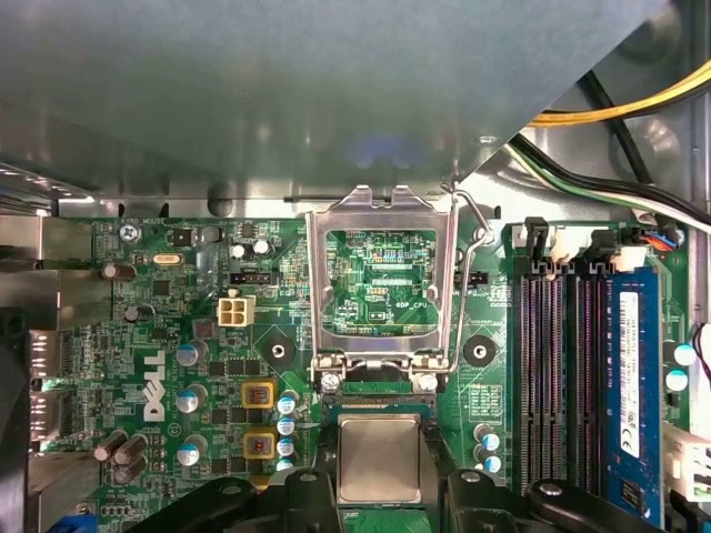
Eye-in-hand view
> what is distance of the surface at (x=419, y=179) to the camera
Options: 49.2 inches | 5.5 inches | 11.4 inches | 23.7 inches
5.5 inches
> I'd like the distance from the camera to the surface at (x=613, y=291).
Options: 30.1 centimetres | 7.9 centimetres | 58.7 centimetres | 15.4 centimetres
15.4 centimetres
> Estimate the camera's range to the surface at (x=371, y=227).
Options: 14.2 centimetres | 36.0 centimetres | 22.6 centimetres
14.2 centimetres
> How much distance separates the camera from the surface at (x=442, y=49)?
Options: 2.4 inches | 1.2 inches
2.4 inches
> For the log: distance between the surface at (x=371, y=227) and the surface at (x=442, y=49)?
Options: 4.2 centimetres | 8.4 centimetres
8.4 centimetres
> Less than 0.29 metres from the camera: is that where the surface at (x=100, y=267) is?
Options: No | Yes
Yes
